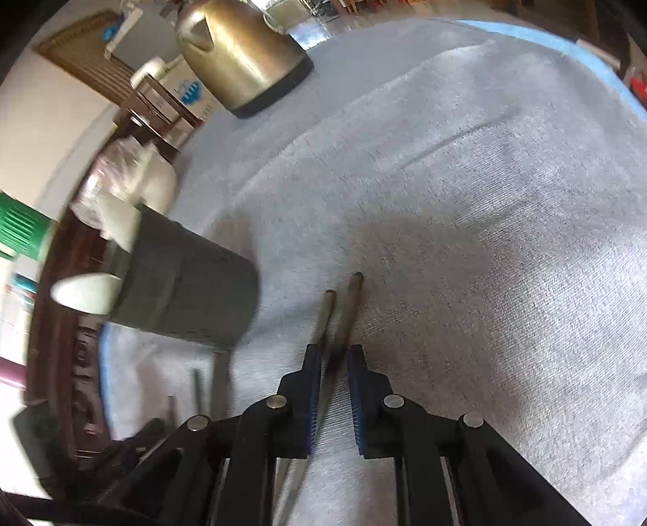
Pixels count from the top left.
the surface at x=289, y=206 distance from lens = 20.3 centimetres
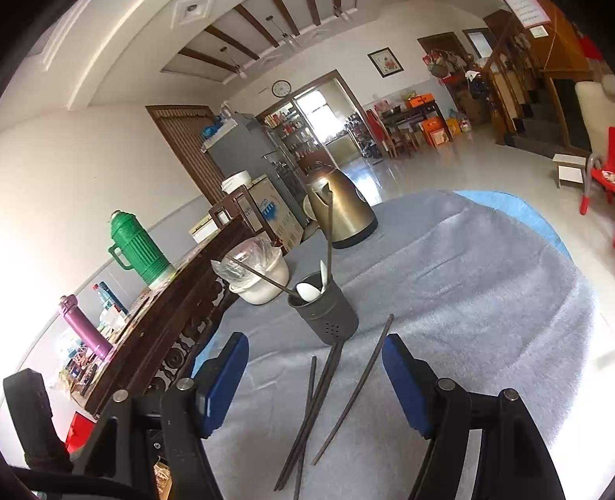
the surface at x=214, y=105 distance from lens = 368.6 centimetres
